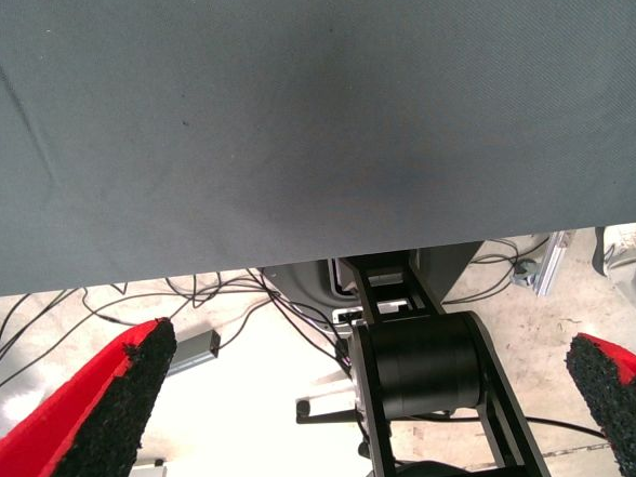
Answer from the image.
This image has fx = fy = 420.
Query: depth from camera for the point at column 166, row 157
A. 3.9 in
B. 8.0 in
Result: B. 8.0 in
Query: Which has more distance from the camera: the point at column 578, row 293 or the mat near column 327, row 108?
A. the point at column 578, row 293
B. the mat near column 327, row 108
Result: A. the point at column 578, row 293
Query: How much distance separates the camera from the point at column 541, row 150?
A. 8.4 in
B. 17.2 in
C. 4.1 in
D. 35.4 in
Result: A. 8.4 in
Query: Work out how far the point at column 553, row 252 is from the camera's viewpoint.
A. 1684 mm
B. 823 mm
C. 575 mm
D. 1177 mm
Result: D. 1177 mm
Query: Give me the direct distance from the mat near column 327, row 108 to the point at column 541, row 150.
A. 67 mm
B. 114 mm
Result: B. 114 mm
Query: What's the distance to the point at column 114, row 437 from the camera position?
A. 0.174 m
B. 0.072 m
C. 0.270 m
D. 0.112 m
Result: B. 0.072 m
